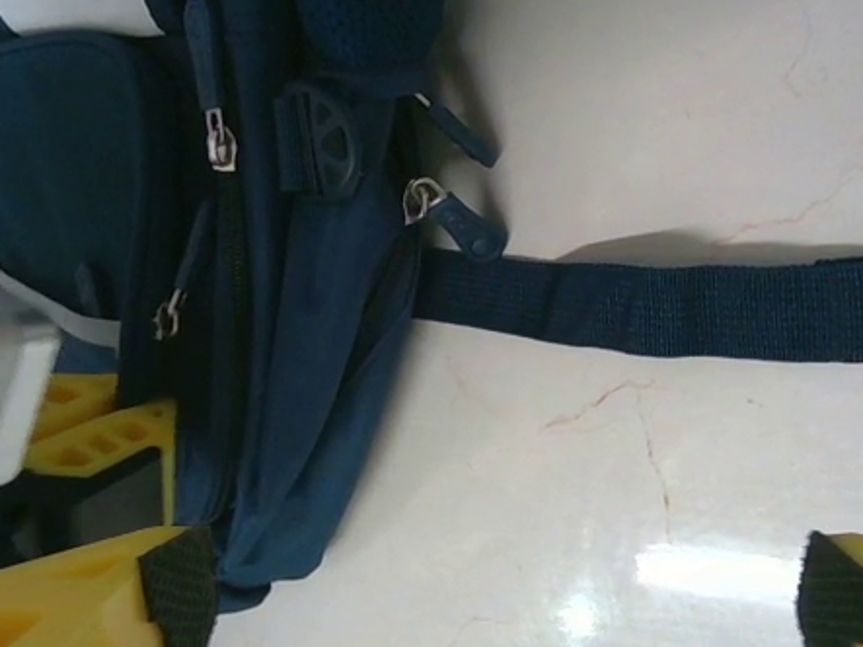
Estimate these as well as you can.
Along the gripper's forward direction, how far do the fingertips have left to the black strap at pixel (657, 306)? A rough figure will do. Approx. 0.11 m
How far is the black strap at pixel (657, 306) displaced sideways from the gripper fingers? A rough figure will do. Right: 0.04 m
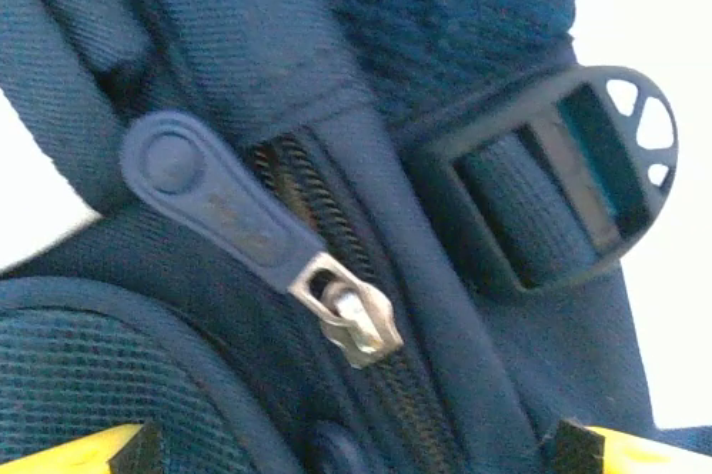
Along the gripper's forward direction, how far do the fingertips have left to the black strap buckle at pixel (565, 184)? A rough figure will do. Approx. 0.02 m
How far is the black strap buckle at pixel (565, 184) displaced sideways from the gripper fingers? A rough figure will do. Right: 0.04 m
